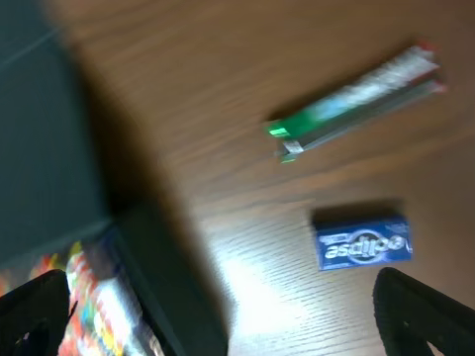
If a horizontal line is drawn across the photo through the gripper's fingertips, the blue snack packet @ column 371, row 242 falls above it.
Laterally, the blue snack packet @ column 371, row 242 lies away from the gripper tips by 12.8cm to the right.
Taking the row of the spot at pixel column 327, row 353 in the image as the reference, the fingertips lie above it.
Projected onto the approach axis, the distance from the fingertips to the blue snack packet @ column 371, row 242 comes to 15.0cm.
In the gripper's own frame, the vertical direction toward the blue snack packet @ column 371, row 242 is down.
